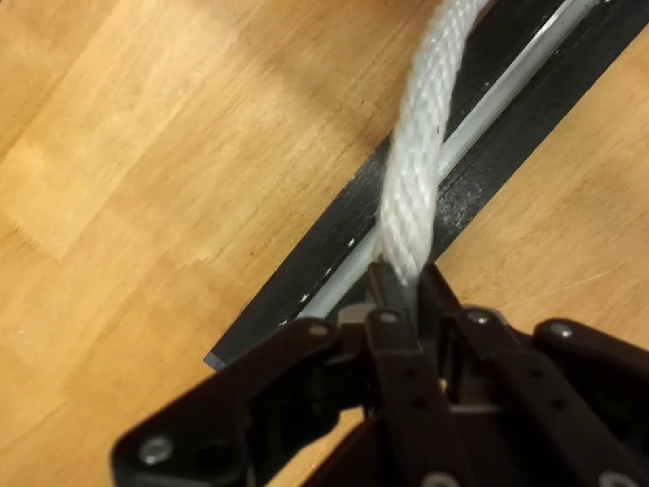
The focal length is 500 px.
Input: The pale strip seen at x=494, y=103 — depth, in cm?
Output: 27.0 centimeters
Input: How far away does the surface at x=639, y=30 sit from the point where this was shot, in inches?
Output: 10.1 inches
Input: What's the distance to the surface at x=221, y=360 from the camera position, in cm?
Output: 30.2 centimeters
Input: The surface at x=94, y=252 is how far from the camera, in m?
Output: 0.363 meters
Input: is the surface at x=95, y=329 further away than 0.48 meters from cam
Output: no
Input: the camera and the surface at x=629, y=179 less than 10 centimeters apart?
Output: no
